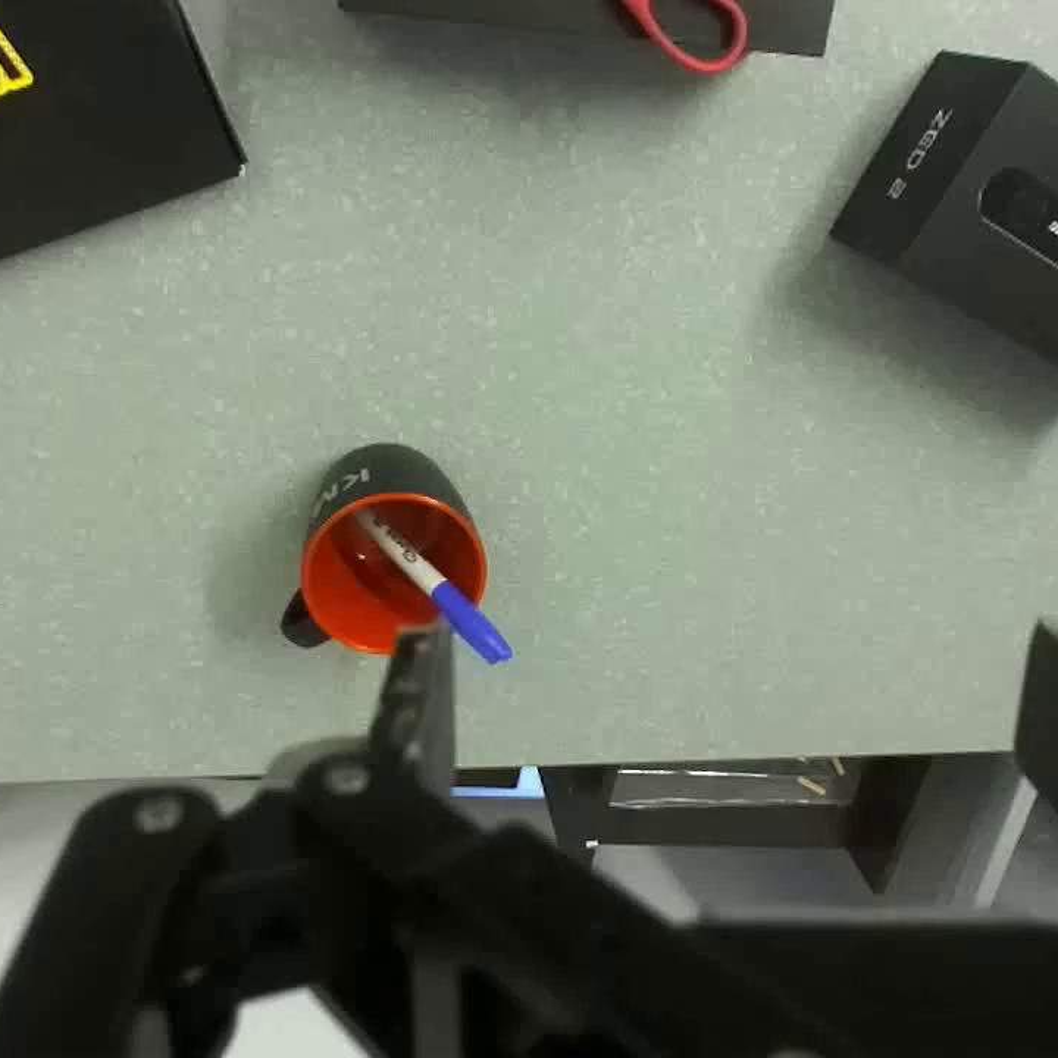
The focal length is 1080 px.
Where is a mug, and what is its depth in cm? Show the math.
Position in the image: (393, 469)
Edge pixels: (370, 654), (422, 453)
Span in pixels = sqrt((422 - 370)^2 + (654 - 453)^2) = 208 px
True span ≈ 10.4 cm
Depth = focal length * true span / span in pixels = 1080 * 10.4 / 208 = 54.0 cm
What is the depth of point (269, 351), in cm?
54.3
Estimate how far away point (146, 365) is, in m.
0.54
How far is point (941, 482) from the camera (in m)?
0.64
